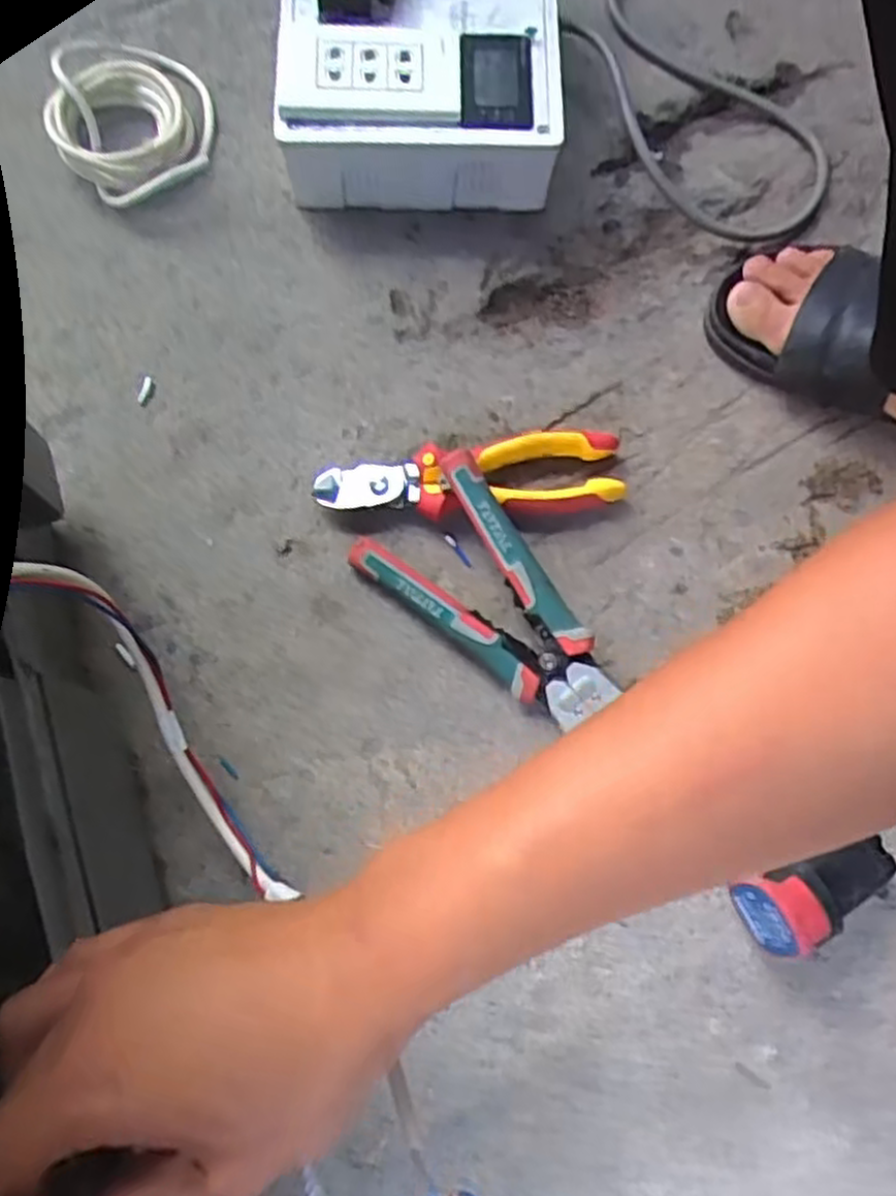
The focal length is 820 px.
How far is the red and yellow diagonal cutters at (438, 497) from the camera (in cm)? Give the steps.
Opposite edges: (313, 495), (623, 481)
Real size ≈ 20.6 cm
Size in the image = √((623 - 313)² + (495 - 481)²) = 310 px
Distance from the camera = focal length × real size / size in the image = 820 × 20.6 / 310 = 54.5 cm
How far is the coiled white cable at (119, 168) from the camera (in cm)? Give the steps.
Opposite edges: (42, 122), (216, 122)
Real size ≈ 12.9 cm
Size in the image = 216 - 42 = 174 px
Distance from the camera = focal length × real size / size in the image = 820 × 12.9 / 174 = 60.8 cm
